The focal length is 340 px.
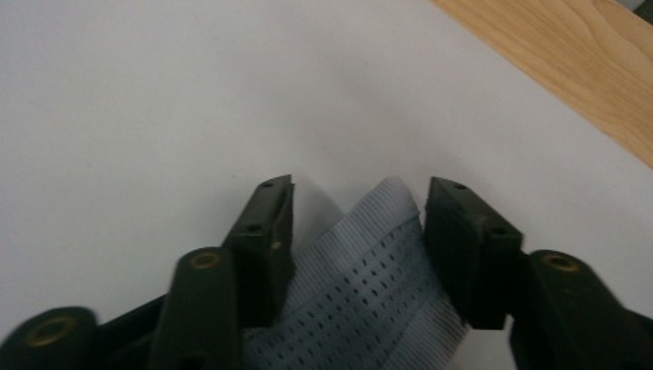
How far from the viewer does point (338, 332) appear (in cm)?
8.3

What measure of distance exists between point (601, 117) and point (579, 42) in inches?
1.75

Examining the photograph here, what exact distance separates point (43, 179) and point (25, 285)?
0.120 ft

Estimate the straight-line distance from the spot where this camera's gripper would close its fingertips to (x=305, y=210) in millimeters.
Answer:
17

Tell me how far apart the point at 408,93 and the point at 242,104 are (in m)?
0.07

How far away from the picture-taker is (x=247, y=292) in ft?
0.23

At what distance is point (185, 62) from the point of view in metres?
0.14

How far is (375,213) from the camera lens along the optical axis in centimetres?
9.4

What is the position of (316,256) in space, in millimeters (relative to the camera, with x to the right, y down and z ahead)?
(-3, 20, 91)

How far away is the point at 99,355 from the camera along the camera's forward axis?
0.176ft

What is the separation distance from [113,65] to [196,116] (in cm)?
4.3

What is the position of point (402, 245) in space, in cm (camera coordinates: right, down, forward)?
(2.1, 1.7, 9.2)

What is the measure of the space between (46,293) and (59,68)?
0.09 m

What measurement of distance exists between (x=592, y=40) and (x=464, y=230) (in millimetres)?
169

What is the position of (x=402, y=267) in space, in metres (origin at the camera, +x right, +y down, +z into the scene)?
(0.021, 0.022, 0.089)

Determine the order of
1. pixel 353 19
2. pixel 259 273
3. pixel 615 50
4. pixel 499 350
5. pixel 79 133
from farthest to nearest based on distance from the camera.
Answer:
1. pixel 615 50
2. pixel 353 19
3. pixel 79 133
4. pixel 499 350
5. pixel 259 273

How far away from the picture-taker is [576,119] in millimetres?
136

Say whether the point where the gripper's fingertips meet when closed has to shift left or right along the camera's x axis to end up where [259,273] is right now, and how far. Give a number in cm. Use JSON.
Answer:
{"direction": "left", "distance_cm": 2.3}

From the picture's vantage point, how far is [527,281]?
6.3 centimetres

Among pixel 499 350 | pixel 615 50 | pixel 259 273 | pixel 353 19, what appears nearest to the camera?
pixel 259 273

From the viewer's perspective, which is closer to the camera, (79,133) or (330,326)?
(330,326)

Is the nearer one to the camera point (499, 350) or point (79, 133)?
point (499, 350)

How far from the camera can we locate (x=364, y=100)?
134 mm

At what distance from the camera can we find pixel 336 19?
14.7 cm

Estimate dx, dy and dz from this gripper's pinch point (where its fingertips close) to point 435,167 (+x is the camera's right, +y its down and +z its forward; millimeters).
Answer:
(32, -13, 14)

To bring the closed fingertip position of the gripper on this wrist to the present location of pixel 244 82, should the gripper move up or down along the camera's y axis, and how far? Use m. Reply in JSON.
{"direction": "up", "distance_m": 0.048}
